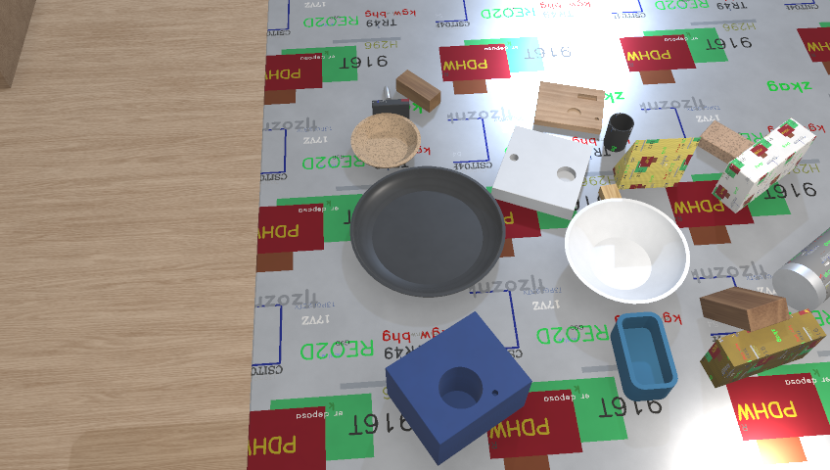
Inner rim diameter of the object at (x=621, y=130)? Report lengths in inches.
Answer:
Around 1.3 in
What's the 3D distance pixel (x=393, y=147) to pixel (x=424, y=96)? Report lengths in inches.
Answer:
Around 3.7 in
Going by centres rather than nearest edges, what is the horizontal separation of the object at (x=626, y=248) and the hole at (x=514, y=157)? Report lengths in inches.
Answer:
Around 8.2 in
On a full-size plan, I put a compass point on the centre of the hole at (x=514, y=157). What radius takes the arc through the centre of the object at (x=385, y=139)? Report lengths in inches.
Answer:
Around 7.2 in
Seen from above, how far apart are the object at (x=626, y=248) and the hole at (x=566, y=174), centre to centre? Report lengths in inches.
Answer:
Around 5.7 in
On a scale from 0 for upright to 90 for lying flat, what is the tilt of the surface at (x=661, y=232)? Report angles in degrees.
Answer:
Around 43 degrees
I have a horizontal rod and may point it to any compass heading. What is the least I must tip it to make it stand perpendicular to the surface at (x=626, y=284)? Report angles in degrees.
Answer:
Around 88 degrees
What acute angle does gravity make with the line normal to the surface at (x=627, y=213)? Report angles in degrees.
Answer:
Around 48 degrees
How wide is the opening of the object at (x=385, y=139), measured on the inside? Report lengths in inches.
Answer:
Around 3.6 in
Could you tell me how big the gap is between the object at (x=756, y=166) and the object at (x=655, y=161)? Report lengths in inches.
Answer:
Around 1.9 in
